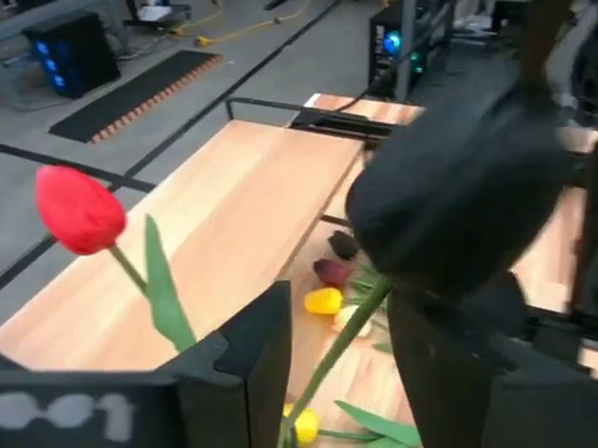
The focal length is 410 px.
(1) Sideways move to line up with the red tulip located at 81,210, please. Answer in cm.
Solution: left 12.2 cm
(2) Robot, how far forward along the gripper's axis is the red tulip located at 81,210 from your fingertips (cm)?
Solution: around 9.3 cm
